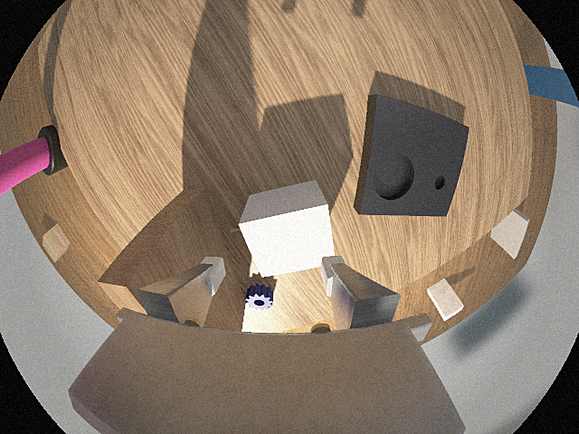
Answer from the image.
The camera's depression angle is 61 degrees.
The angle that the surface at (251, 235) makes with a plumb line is 90 degrees.
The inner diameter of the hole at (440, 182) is 2 centimeters.
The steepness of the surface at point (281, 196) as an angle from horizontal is 90 degrees.
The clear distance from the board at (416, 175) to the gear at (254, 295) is 16 centimeters.
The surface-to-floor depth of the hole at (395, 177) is 1 centimeter.
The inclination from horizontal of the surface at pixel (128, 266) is 90 degrees.
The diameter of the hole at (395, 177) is 5 centimeters.
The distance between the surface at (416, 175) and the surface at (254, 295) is 25 centimeters.
